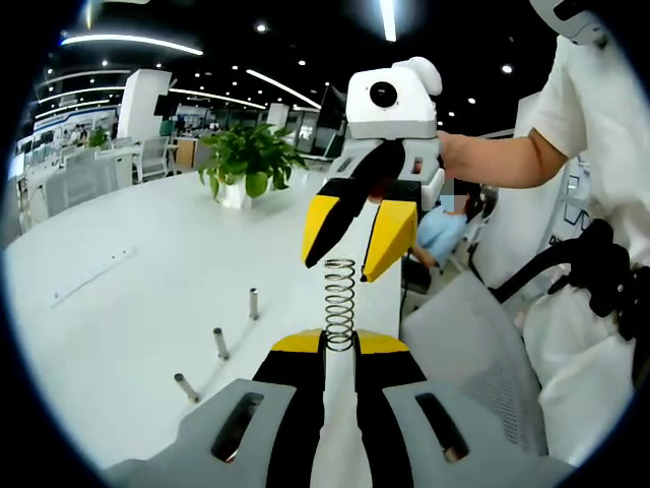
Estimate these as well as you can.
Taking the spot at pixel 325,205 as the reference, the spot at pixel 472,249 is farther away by 2.63 metres.
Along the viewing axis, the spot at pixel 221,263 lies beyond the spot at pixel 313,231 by 0.28 metres.
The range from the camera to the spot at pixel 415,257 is 1.04 metres.
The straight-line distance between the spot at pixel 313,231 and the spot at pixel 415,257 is 1.01 metres.
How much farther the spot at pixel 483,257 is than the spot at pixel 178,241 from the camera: 2.00 metres.
